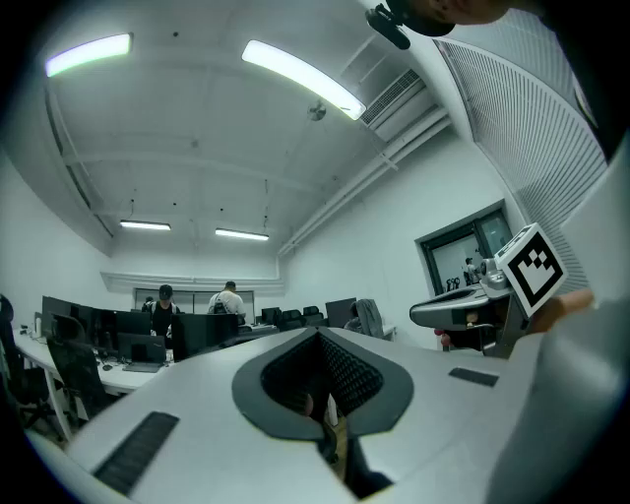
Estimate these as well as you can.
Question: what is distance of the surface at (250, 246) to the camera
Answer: About 4.52 meters

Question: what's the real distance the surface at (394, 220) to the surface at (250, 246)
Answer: About 4.09 meters

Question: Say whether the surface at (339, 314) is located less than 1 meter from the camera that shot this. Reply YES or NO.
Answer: NO

